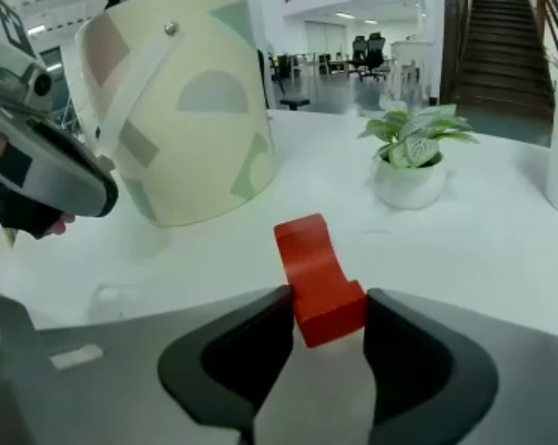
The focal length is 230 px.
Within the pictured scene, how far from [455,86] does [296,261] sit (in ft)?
9.682

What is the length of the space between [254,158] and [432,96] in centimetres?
272.8

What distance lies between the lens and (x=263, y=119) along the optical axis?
217 mm

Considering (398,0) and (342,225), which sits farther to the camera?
(398,0)

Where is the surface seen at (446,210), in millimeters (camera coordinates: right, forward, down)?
(132, 150, -5)

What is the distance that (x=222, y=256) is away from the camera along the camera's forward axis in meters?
0.174

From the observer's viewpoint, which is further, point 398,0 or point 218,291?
point 398,0

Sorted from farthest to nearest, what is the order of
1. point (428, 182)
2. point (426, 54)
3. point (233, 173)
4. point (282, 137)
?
1. point (426, 54)
2. point (282, 137)
3. point (233, 173)
4. point (428, 182)

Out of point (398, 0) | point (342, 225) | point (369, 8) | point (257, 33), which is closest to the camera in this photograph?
point (342, 225)

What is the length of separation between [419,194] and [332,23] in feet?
20.300

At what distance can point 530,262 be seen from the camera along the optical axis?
0.303 feet

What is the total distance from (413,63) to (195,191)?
3.206 m

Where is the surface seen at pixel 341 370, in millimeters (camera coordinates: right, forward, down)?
(25, 97, 70)

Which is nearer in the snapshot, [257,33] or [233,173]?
[233,173]

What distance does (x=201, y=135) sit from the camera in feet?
0.569

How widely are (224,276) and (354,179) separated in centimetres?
14.9

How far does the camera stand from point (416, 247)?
0.441 feet

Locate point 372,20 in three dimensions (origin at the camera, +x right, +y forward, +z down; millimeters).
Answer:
(1853, 3463, -4423)

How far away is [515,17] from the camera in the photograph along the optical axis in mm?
1239

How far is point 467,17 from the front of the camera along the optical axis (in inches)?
65.54

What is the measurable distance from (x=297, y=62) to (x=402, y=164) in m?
6.132

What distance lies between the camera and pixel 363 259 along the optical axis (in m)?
0.141

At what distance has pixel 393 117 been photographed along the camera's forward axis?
0.137 meters
